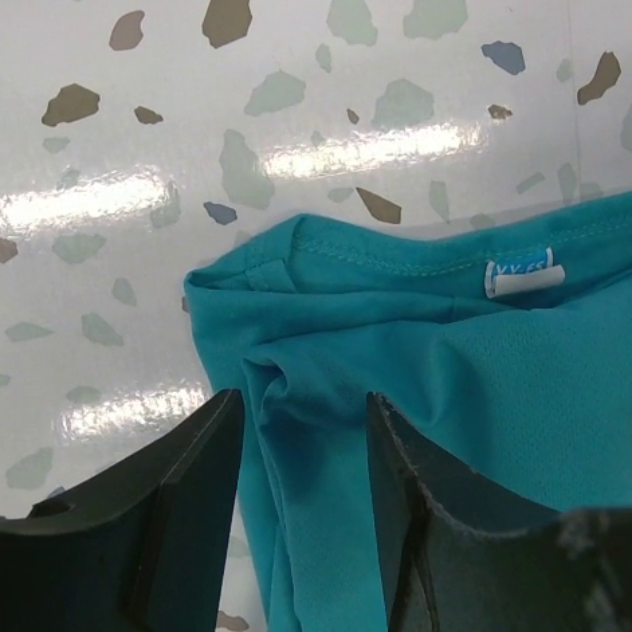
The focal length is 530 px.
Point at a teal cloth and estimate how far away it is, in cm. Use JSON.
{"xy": [596, 389], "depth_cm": 15.2}
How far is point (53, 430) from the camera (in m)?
0.184
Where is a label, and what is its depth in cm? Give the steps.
Position in the image: (530, 273)
Opposite edges: (485, 282), (558, 265)
Span in the image = sqrt((558 - 485)^2 + (282 - 265)^2) = 75 px
Actual span: about 2.6 cm
Distance = focal length * actual span / span in the image = 530 * 2.6 / 75 = 18.4 cm
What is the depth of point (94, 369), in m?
0.181
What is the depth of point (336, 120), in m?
0.172
